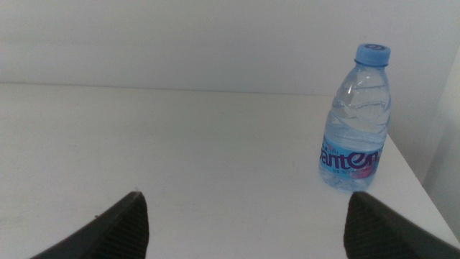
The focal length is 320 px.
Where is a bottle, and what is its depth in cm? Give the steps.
Location: (358, 116)
Edge pixels: (343, 191), (373, 44)
Size in the image = √((373 − 343)² + (191 − 44)²) = 150 px
Actual size ≈ 16.6 cm
Depth = focal length × actual size / size in the image = 320 × 16.6 / 150 = 35.4 cm
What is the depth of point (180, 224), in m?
0.331
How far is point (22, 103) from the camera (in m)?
0.576
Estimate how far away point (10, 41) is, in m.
0.615
